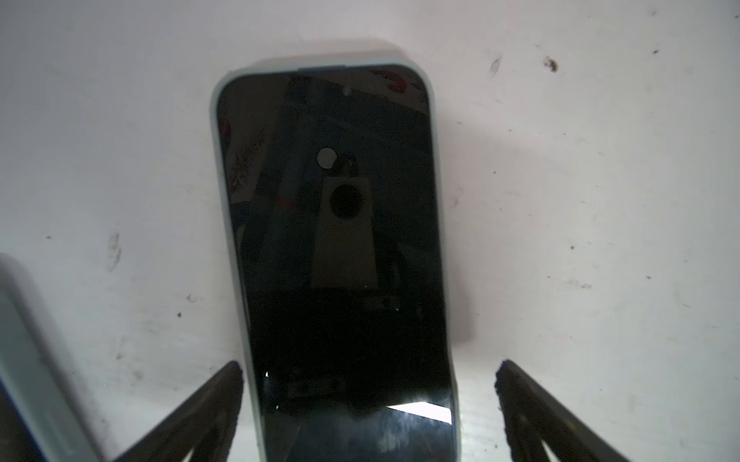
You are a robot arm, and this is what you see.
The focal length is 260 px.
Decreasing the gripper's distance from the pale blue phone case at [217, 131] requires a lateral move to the left.
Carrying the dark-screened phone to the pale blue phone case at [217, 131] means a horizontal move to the left in the frame.
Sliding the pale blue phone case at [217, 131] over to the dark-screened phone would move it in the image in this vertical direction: down.
